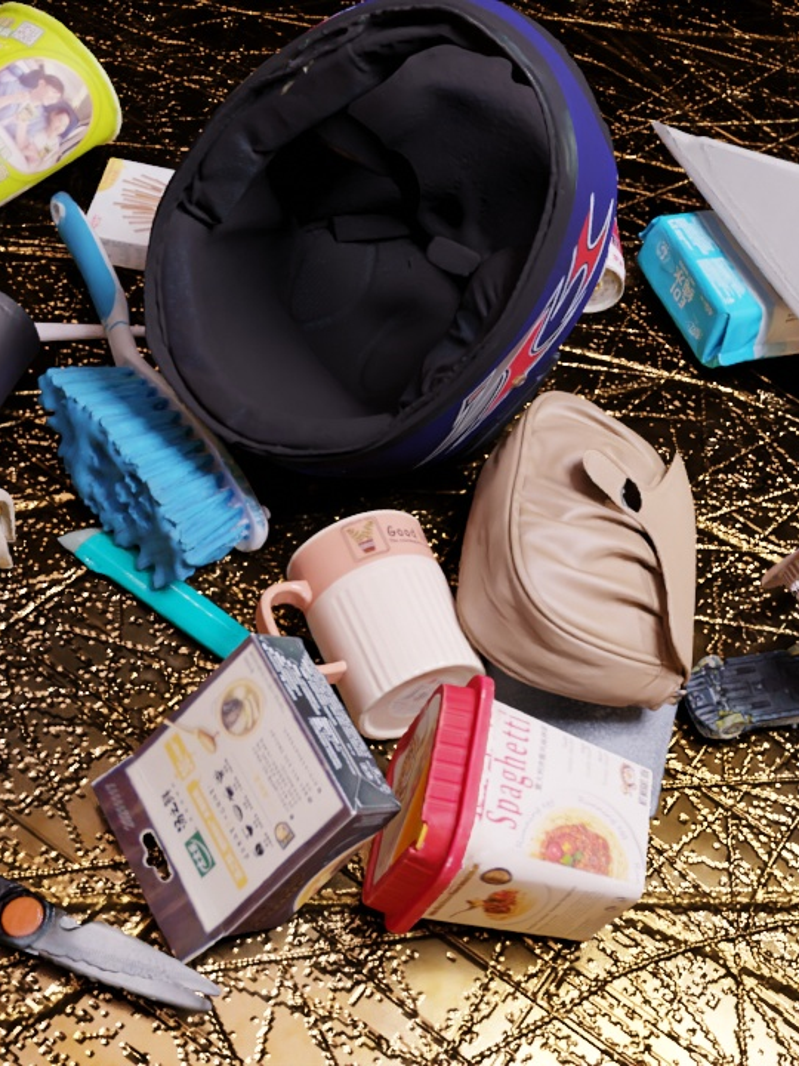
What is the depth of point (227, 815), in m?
0.662
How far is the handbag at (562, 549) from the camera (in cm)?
81.1
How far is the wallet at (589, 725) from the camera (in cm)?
80.3
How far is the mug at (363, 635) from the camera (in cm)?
76.5
